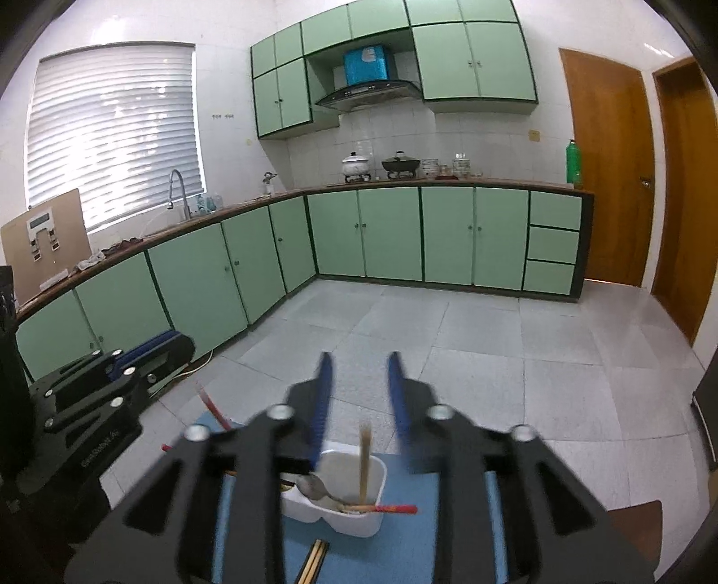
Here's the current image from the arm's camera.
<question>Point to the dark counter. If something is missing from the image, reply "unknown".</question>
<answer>449,181</answer>
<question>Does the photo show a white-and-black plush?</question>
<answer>no</answer>
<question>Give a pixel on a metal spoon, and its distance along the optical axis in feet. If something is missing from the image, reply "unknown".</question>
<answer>314,488, 0.7 feet</answer>
